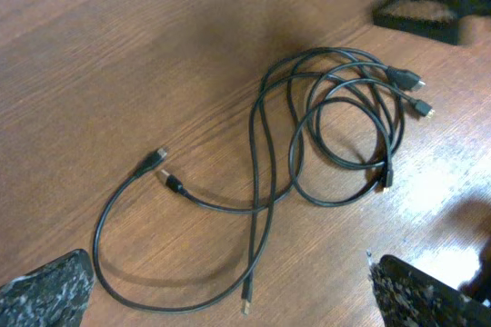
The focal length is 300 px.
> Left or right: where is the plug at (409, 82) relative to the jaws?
Right.
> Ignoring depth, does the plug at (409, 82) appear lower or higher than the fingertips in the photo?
In the photo, the plug at (409, 82) appears higher than the fingertips.
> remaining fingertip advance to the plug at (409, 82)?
322 millimetres from the fingertips.
